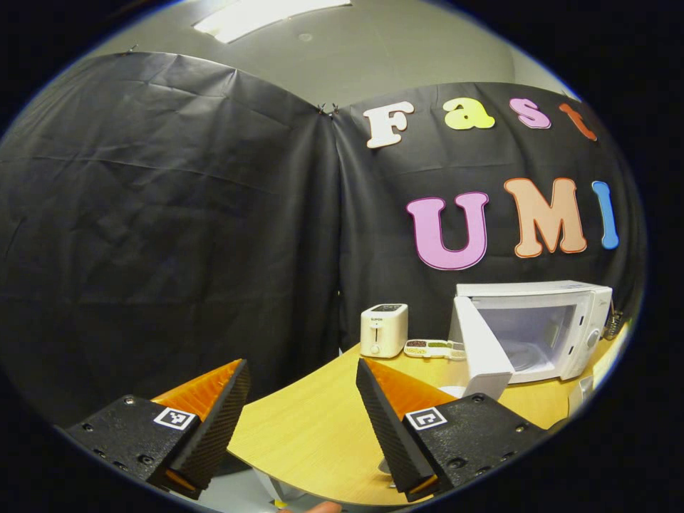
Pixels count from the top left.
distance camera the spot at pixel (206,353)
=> 447 mm
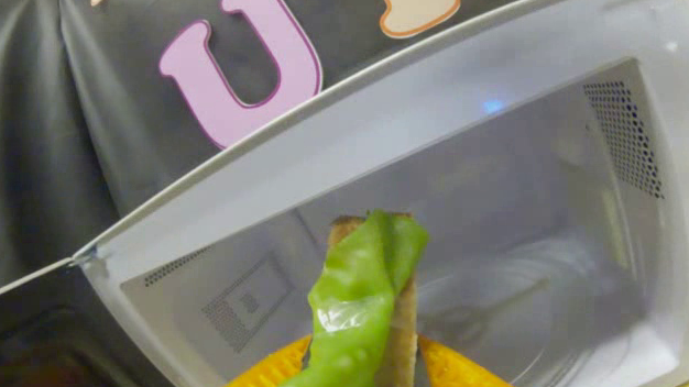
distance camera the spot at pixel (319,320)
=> 106 mm
